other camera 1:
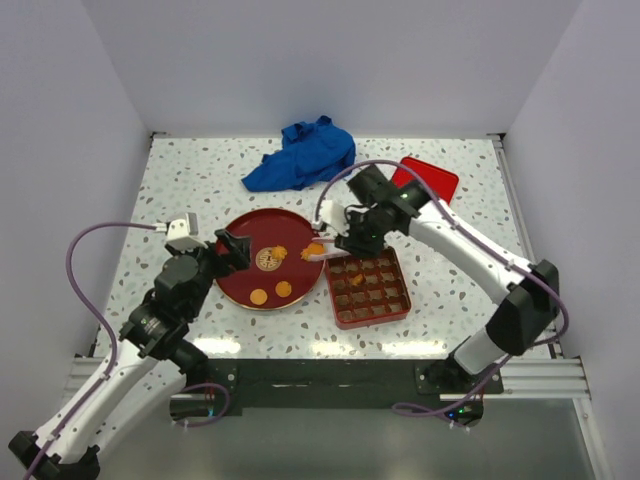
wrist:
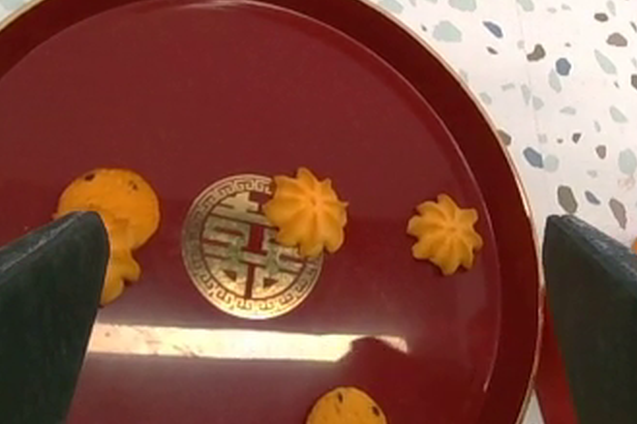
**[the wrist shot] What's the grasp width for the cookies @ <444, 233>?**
4.0 cm

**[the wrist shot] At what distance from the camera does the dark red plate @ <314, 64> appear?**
42.4 cm

